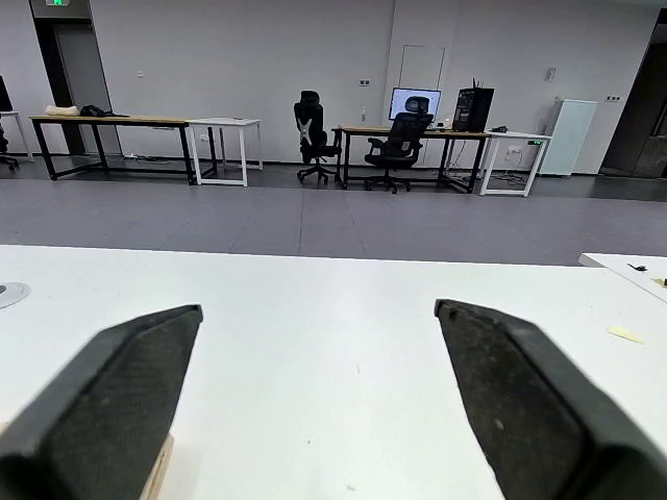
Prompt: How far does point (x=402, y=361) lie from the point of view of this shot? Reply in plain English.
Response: Roughly 10.0 inches from the viewpoint.

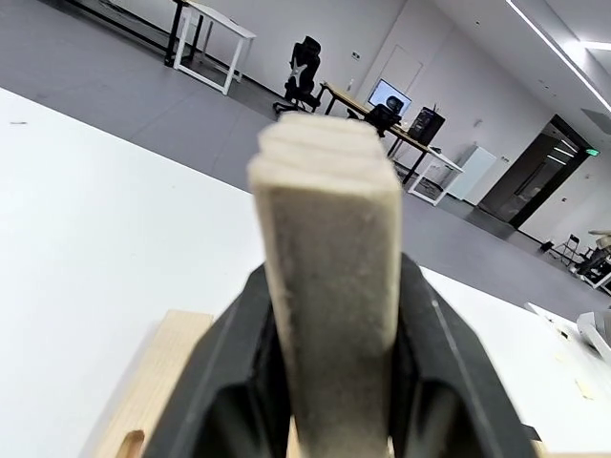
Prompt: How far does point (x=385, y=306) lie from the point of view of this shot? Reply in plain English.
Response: Roughly 2.2 inches from the viewpoint.

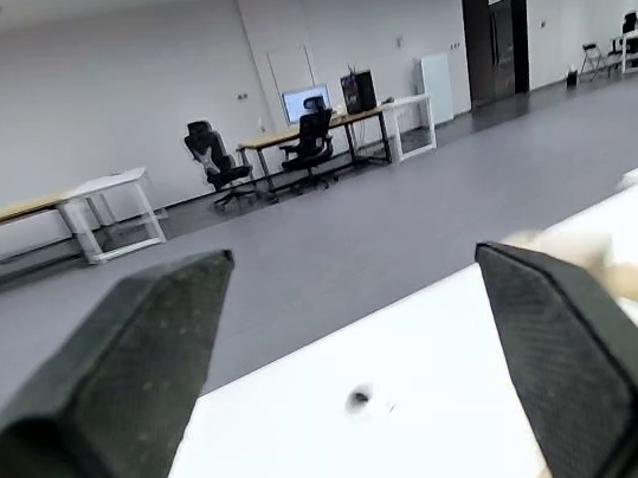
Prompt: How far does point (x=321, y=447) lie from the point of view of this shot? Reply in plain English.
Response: Roughly 14.1 inches from the viewpoint.

